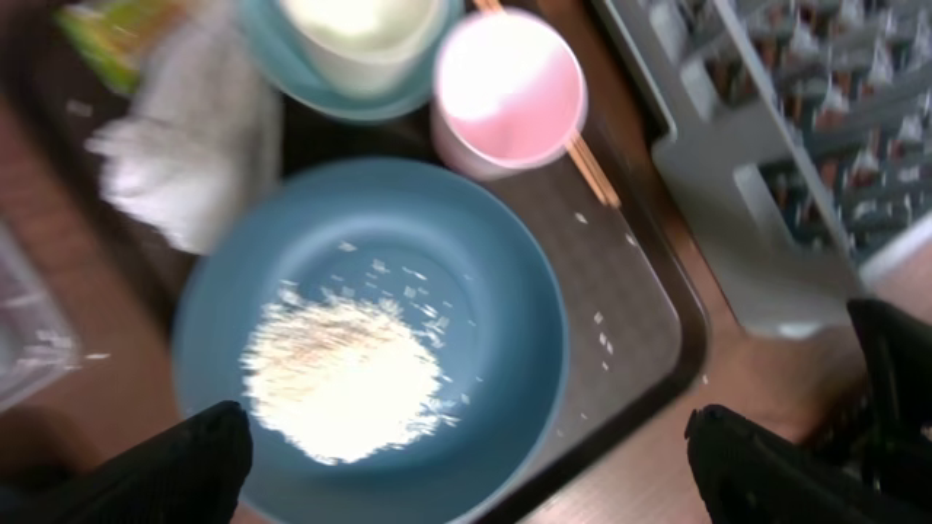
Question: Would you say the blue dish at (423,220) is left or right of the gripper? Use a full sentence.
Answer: The side of the gripper that the blue dish at (423,220) is on is the left.

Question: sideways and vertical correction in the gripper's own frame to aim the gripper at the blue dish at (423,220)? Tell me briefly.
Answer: Move the gripper 1.1 inches left and 1.2 inches down.

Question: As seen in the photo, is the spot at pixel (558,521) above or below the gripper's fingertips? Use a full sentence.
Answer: The spot at pixel (558,521) appears below the gripper's fingertips in the photo.

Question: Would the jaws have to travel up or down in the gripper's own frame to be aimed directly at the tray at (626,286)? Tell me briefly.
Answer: Move the gripper down.

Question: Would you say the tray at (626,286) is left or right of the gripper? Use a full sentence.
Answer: The side of the gripper that the tray at (626,286) is on is the right.

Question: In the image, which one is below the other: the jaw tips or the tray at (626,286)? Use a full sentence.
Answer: The jaw tips appear below the tray at (626,286) in the image.

